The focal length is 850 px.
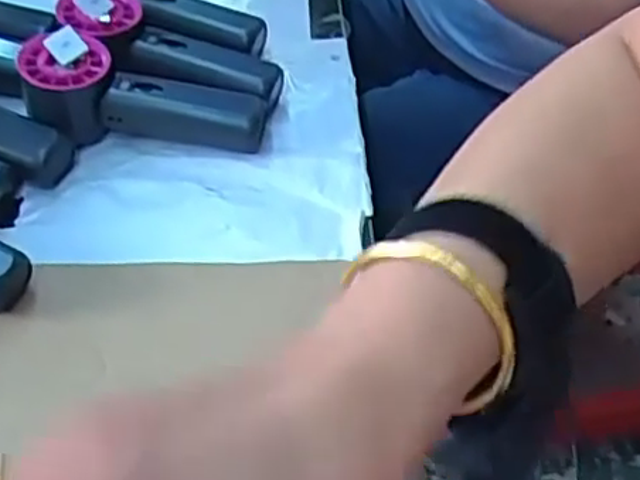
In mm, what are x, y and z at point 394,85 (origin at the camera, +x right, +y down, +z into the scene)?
(75, -156, 877)

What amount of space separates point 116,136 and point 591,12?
34.0 centimetres

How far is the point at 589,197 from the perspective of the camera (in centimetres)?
34.4

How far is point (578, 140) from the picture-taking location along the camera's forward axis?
0.335 m

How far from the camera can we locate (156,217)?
508 millimetres

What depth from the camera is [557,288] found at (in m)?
0.290

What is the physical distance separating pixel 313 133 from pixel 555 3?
0.200m

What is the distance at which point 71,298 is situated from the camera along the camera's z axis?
0.470m

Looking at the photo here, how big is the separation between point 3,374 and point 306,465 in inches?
10.61

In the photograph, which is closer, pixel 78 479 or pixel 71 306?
pixel 78 479

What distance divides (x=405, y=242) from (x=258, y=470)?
0.095 m

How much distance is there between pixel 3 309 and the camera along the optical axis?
454 mm

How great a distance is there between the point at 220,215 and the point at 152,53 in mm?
134

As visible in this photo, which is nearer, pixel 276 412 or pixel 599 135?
pixel 276 412

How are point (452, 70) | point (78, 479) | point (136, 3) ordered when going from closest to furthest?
point (78, 479) → point (136, 3) → point (452, 70)

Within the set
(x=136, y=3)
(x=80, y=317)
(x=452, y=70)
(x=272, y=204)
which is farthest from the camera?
(x=452, y=70)

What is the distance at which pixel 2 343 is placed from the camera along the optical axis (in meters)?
0.447

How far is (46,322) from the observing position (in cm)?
45.9

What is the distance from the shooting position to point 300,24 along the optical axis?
65.5cm

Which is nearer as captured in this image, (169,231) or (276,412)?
(276,412)

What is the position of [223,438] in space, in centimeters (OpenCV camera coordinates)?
(-2.5, 5.2, 21.9)

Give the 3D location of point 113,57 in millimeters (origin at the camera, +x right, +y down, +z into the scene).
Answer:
(-135, -119, 553)

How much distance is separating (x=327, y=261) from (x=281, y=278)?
0.029 metres
